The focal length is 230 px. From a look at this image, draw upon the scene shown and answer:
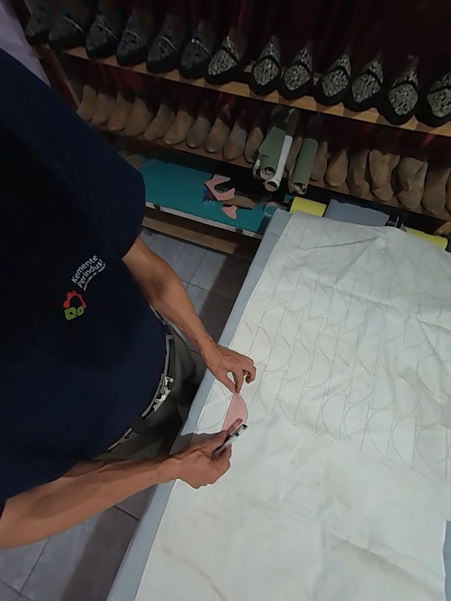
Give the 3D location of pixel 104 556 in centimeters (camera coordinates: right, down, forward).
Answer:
(-53.7, 113.7, 104.0)

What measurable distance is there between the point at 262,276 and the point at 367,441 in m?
0.517

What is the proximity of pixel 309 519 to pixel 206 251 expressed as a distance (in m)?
1.405

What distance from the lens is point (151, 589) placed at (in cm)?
46.9

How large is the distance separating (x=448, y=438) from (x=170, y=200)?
125.1 centimetres

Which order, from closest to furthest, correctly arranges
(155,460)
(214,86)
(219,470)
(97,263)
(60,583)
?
(97,263), (155,460), (219,470), (214,86), (60,583)

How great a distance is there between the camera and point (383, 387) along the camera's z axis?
0.629 m

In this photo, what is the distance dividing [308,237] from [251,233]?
0.978ft

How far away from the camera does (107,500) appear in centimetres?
35.4

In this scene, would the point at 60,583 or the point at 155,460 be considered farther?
the point at 60,583

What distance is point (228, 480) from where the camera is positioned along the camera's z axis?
53.8 cm

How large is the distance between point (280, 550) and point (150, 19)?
1.473 metres

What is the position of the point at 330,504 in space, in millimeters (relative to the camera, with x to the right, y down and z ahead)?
(235, 458, 524)

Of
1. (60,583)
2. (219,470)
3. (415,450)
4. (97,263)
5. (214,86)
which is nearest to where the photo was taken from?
(97,263)

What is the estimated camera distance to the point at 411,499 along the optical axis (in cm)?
52.1

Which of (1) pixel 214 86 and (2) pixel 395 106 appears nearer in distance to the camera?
(2) pixel 395 106

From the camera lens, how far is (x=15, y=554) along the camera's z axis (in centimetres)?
108.2

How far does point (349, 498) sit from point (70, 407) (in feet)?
2.029

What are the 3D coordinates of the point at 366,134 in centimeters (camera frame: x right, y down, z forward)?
(54.3, -63.9, 90.0)

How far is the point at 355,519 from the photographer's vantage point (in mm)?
517

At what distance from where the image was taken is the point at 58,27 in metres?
0.746

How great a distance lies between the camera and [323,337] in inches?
26.88

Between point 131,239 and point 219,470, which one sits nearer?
point 131,239
